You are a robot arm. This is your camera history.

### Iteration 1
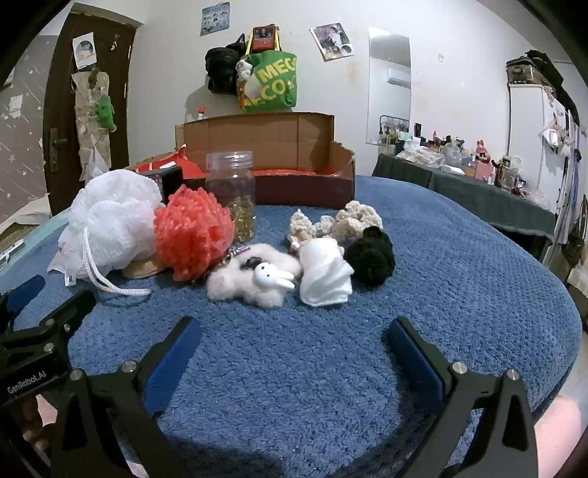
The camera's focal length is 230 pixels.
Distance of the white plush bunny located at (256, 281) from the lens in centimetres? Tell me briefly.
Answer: Roughly 11.9 cm from the viewpoint.
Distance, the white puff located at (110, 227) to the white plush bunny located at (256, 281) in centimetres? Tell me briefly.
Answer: Somewhere around 10.2 cm.
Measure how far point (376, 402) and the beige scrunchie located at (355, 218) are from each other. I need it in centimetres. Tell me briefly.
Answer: Straight line: 13.2 cm.

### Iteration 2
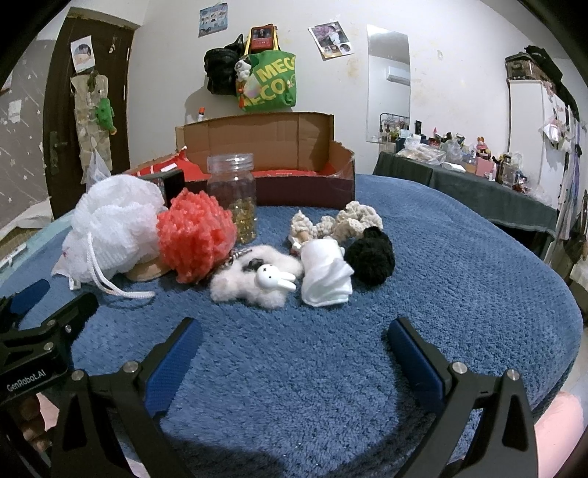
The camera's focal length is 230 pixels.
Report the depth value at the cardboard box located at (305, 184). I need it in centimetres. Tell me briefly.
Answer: The depth is 25.3 cm.
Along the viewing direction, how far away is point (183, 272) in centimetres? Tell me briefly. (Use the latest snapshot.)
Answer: 12.9 cm from the camera.
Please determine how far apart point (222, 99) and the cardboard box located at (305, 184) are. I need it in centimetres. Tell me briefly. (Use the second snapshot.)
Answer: Approximately 134.7 cm.
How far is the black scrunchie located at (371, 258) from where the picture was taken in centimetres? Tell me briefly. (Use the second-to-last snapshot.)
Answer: 13.1 cm or so.
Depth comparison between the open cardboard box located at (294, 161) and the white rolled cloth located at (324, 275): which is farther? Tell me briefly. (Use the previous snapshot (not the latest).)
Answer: The open cardboard box, I'd say.
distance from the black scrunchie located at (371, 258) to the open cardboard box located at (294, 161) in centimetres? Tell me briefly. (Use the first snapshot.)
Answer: Just about 41.3 cm.
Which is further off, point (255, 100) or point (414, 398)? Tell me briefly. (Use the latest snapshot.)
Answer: Looks like point (255, 100).
